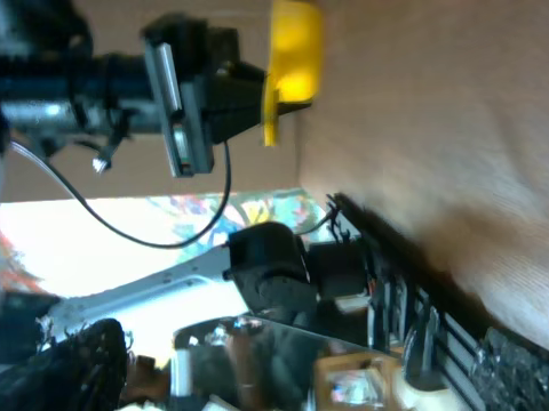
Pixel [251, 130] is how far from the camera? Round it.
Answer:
Roughly 92 centimeters.
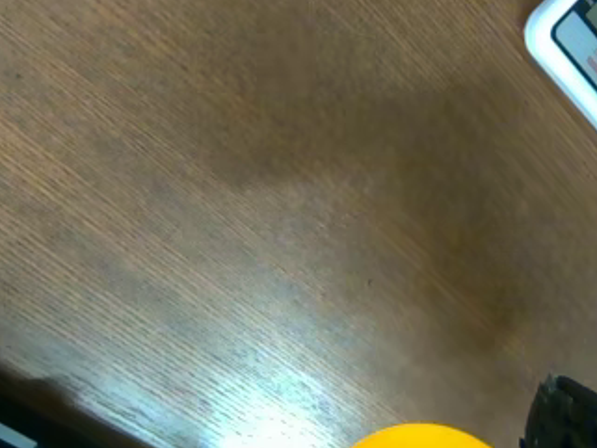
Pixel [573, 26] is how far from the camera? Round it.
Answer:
Roughly 26 centimeters.
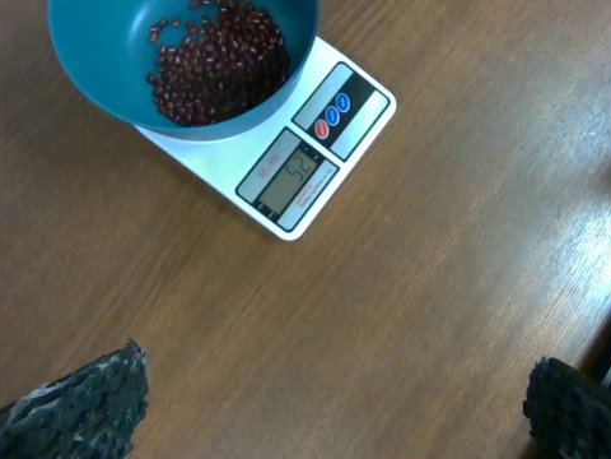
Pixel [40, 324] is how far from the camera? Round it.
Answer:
Roughly 34 centimeters.
